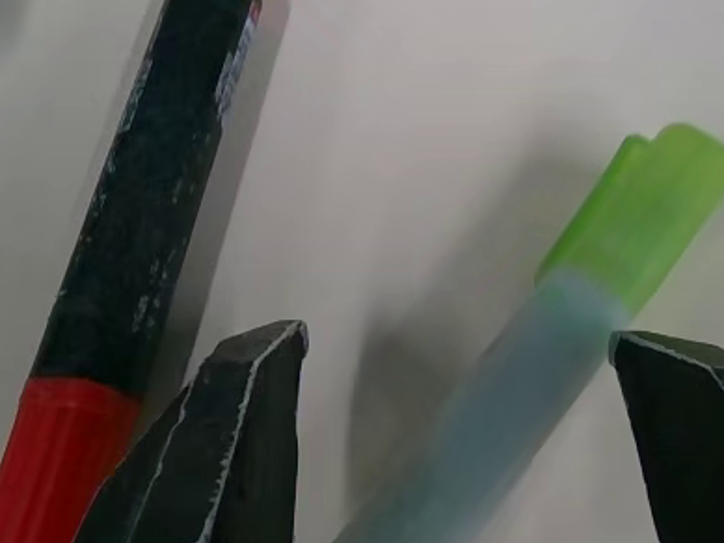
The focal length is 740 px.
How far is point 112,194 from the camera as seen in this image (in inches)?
5.43

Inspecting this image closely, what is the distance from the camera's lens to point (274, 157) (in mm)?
156

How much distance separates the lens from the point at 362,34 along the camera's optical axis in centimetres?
16.7

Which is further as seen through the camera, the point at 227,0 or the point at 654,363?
the point at 227,0

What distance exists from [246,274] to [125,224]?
0.025 meters

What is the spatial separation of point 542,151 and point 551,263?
3.2 centimetres

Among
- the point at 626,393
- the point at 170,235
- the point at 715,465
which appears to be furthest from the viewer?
the point at 170,235

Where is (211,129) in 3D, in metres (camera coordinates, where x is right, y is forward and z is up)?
(-0.029, 0.145, 0.028)

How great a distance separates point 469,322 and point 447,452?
0.096 ft

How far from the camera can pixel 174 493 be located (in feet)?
0.209

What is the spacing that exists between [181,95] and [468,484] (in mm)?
89

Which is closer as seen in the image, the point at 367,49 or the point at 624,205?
the point at 624,205

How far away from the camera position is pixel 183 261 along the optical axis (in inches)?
5.90

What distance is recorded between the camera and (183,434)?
70 mm

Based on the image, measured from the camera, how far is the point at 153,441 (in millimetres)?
70

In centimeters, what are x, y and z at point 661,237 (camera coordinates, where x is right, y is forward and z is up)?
(5.3, 12.6, 0.6)

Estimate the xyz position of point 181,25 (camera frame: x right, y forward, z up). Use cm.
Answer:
(-3.6, 14.8, 4.9)

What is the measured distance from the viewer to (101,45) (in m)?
0.169

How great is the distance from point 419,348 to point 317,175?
0.043m

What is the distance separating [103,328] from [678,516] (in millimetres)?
96

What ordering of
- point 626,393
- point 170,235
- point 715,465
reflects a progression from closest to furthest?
point 715,465 → point 626,393 → point 170,235

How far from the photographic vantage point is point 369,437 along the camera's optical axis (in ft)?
0.433

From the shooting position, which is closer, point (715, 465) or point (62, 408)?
point (715, 465)
